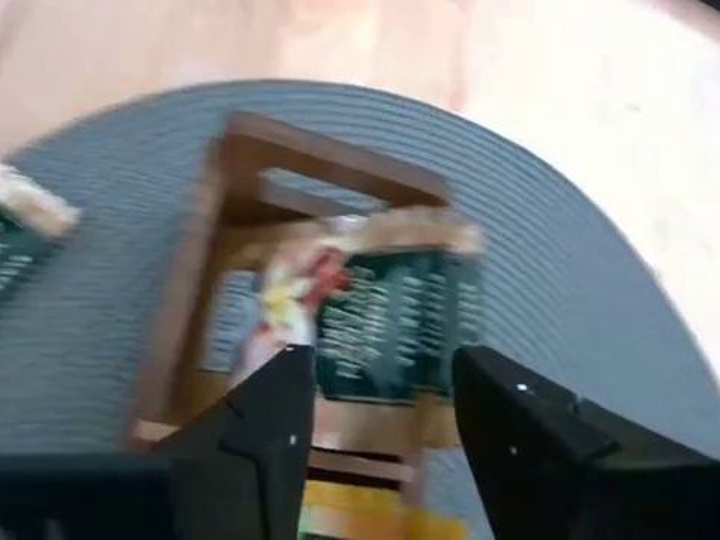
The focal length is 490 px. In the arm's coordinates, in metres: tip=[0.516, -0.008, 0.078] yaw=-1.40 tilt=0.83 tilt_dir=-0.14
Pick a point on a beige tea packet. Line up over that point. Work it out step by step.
Beige tea packet: pixel (372, 306)
Where the gripper would land: (353, 371)
Error right in the picture ≈ 0.005 m
Error up in the picture ≈ 0.018 m
Picture right, in the arm's axes = (cos(yaw), sin(yaw)) = (cos(-1.40), sin(-1.40)) = (0.170, -0.985)
Picture up, in the arm's axes = (-sin(yaw), cos(yaw)) = (0.985, 0.170)
Move = error right × picture right + error up × picture up = 0.005 × (0.170, -0.985) + 0.018 × (0.985, 0.170) = (0.019, -0.002) m
Target = tip + move = (0.516, -0.008) + (0.019, -0.002) = (0.535, -0.010) m
Length of the move = √(0.019² + (-0.002)²) = 0.019 m
Lined up before moving (within 0.02 m)? 0.019 < 0.02, so yes
